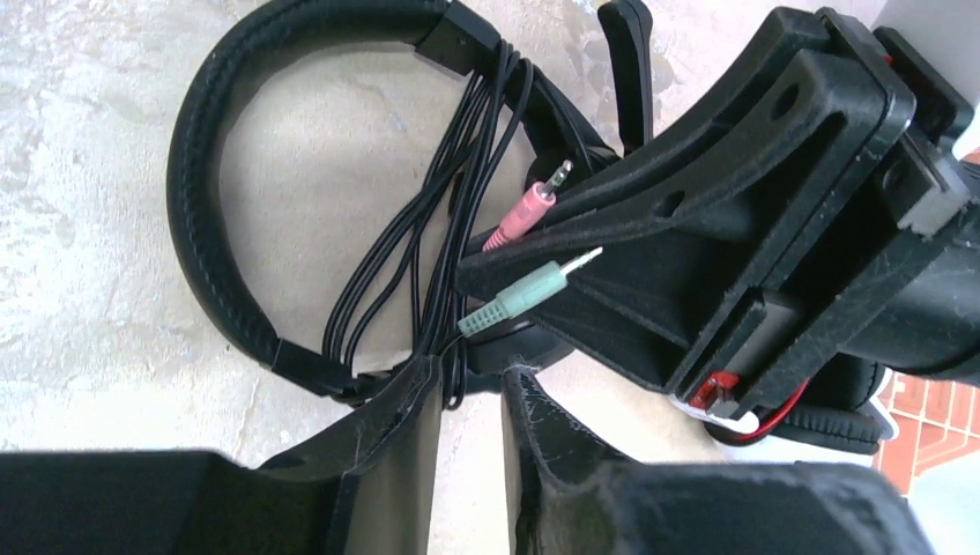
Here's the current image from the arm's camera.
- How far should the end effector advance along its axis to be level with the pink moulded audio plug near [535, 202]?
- 3.9 centimetres
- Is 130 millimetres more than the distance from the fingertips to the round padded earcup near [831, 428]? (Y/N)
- N
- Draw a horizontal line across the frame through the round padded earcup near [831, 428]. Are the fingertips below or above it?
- above
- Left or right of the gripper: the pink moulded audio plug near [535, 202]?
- right
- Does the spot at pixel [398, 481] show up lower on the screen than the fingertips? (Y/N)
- Y
